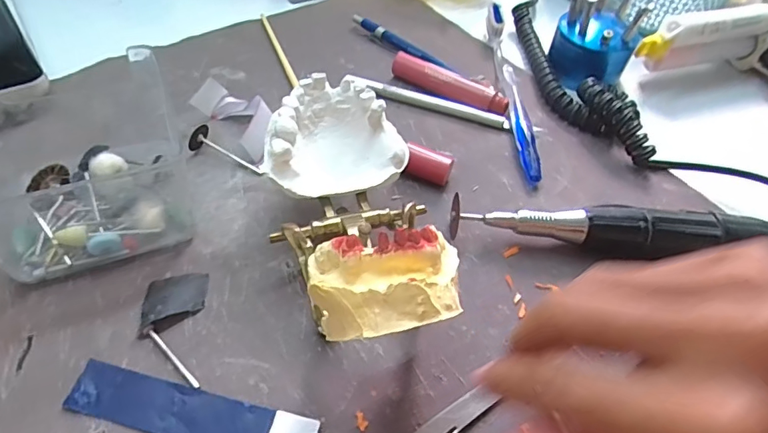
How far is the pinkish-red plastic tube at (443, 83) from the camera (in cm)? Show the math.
Edges: (392, 62), (507, 109)
Actual size parallel to the image plane ≈ 8.8 cm
Apparent size = √((507 − 392)² + (109 − 62)²) = 124 px
Focal length ≈ 500 px
Depth = focal length × actual size / apparent size = 500 × 8.8 / 124 = 35.5 cm
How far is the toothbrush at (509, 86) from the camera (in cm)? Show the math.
Edges: (488, 8), (536, 187)
Actual size parallel to the image plane ≈ 13.2 cm
Apparent size = √((536 − 488)² + (187 − 8)²) = 185 px
Depth = focal length × actual size / apparent size = 500 × 13.2 / 185 = 35.7 cm
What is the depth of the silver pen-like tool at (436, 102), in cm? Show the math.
Edges: (342, 79), (509, 124)
Actual size parallel to the image plane ≈ 11.9 cm
Apparent size = √((509 − 342)² + (124 − 79)²) = 173 px
Depth = focal length × actual size / apparent size = 500 × 11.9 / 173 = 34.4 cm
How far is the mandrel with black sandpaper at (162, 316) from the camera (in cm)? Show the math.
Edges: (202, 273), (192, 387)
Actual size parallel to the image plane ≈ 5.2 cm
Apparent size = √((202 − 192)² + (387 − 273)²) = 114 px
Depth = focal length × actual size / apparent size = 500 × 5.2 / 114 = 22.8 cm
